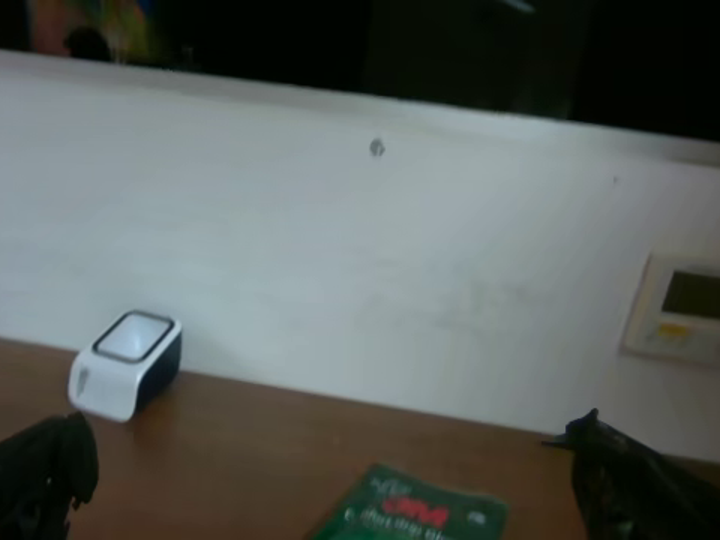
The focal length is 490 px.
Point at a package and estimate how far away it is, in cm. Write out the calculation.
Location: (393, 507)
Edge pixels: (342, 502), (500, 502)
Size in the image = 500 − 342 = 158 px
Real size ≈ 15.7 cm
Depth = focal length × real size / size in the image = 490 × 15.7 / 158 = 48.7 cm
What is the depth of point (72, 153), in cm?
61.4
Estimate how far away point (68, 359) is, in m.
0.66
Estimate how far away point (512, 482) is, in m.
0.54
